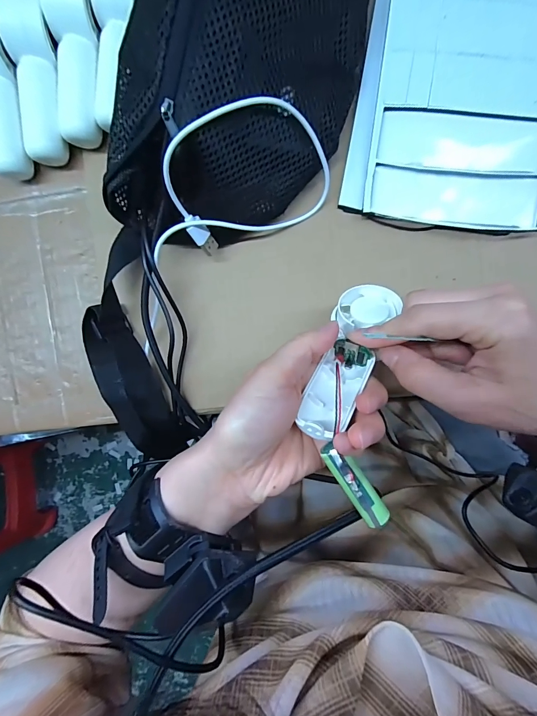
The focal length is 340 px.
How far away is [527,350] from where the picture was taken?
16.0cm

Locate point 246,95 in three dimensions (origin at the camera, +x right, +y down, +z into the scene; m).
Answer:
(-0.014, -0.159, 0.206)

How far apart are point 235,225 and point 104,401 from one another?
0.181 metres

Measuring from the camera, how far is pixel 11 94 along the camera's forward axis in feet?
0.840

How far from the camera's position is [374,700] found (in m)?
0.153

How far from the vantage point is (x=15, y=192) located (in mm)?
293

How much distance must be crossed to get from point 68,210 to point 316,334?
24.5 centimetres

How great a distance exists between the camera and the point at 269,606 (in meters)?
0.208

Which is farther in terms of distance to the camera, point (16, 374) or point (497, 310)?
point (16, 374)

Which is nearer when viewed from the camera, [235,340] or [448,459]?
[235,340]

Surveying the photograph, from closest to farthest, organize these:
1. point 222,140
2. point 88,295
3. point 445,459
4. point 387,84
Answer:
point 222,140 < point 387,84 < point 88,295 < point 445,459

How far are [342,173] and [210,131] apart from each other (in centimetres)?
10.7

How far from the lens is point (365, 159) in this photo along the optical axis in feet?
0.838

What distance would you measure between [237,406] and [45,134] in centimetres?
26.5

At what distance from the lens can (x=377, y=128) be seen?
0.817ft

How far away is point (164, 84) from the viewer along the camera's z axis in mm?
197

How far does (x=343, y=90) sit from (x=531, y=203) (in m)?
0.160

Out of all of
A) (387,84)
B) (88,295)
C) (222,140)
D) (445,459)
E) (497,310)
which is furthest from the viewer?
(445,459)

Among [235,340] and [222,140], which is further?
[235,340]

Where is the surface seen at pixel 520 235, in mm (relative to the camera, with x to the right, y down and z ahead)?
(191, -92, 256)

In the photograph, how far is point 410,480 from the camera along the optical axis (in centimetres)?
34.6

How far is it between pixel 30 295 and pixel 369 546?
1.201 ft

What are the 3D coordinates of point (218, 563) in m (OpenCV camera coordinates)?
(-0.026, 0.107, 0.177)
